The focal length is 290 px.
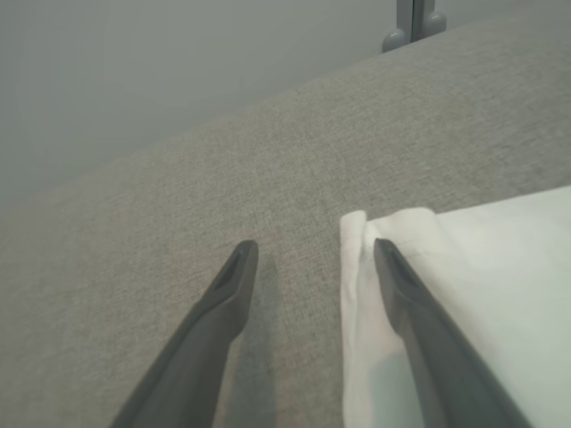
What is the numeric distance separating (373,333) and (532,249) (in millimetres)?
59

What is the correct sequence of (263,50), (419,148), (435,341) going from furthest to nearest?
(263,50)
(419,148)
(435,341)

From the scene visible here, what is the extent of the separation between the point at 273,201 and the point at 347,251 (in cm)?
4.5

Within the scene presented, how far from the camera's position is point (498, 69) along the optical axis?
14.3 cm

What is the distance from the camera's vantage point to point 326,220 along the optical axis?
118mm

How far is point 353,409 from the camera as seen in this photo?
7.7cm

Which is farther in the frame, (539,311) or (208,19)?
(208,19)

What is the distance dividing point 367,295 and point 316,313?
1.8cm

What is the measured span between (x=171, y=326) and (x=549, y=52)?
0.229 meters

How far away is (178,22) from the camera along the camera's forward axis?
0.389 m

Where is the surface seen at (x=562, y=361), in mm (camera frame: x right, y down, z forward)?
(74, 40, 65)

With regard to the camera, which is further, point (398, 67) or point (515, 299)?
point (398, 67)

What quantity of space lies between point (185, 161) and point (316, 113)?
0.267 ft

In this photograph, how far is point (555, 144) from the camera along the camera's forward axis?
0.103 meters

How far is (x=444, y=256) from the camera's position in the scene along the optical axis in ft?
0.296

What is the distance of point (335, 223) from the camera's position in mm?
116

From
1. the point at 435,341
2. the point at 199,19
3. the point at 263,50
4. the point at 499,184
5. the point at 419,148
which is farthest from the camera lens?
the point at 263,50

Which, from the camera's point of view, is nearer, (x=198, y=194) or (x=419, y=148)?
(x=419, y=148)

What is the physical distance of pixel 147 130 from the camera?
484 mm

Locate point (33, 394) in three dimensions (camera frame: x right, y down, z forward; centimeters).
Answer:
(-9.9, 7.1, 11.6)

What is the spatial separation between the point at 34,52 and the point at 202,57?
19.6 centimetres

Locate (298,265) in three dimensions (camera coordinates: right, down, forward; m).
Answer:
(0.005, 0.020, 0.110)

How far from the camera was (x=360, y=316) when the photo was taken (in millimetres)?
90
